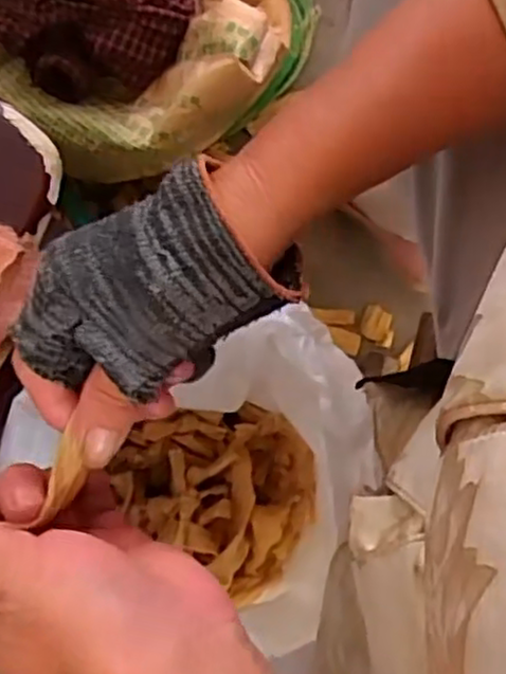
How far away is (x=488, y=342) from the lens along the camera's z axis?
0.571 feet

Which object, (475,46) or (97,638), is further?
(475,46)

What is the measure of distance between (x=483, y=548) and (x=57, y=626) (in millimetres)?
152

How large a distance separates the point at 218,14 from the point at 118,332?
0.37 meters

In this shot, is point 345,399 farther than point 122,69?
No

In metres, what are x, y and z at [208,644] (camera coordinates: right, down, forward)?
(-0.014, 0.099, 0.259)

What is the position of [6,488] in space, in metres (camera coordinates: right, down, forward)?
(-0.092, 0.056, 0.299)

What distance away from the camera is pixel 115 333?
27.8 centimetres

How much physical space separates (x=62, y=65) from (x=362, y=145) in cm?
41.1

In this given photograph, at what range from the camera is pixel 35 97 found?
0.65 m

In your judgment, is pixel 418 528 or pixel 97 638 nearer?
pixel 97 638

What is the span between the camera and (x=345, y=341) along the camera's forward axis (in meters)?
0.79

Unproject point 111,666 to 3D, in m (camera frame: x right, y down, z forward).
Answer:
(-0.042, 0.098, 0.242)

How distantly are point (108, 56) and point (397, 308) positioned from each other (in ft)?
1.26

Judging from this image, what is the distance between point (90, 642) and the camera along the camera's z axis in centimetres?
24.4

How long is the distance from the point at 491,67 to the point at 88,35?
430mm

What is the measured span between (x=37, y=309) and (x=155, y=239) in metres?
0.05

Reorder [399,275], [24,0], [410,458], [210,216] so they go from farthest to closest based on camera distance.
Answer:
1. [399,275]
2. [24,0]
3. [410,458]
4. [210,216]

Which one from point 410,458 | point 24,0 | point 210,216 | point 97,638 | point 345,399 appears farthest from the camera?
point 24,0

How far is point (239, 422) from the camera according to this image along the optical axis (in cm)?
71.7

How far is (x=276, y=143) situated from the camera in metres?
0.28

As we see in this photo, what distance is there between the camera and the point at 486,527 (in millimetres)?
150

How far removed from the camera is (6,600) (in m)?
0.26
